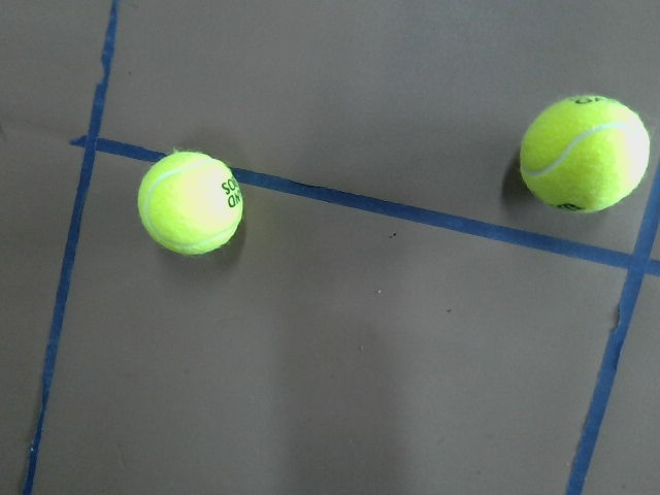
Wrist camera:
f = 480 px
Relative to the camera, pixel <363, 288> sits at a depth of 13.5 in.
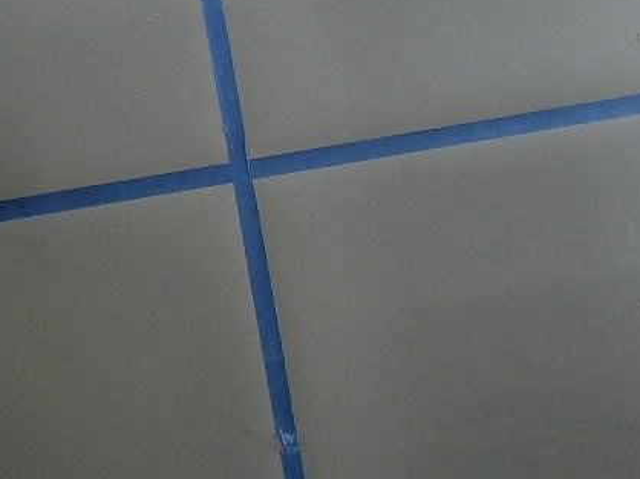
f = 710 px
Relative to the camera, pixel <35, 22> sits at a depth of 13.5 in.
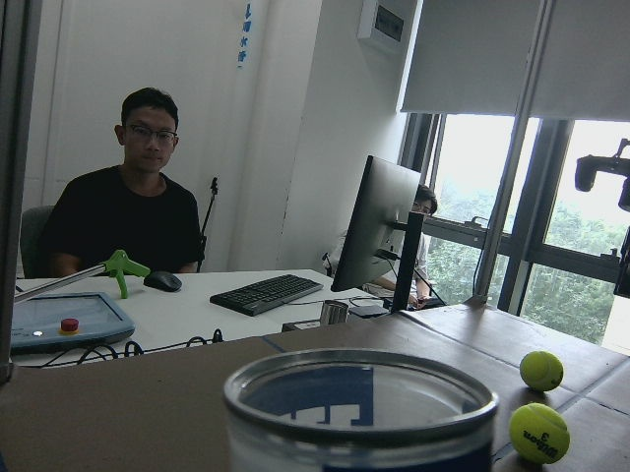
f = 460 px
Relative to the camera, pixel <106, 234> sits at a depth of 59.1 in.
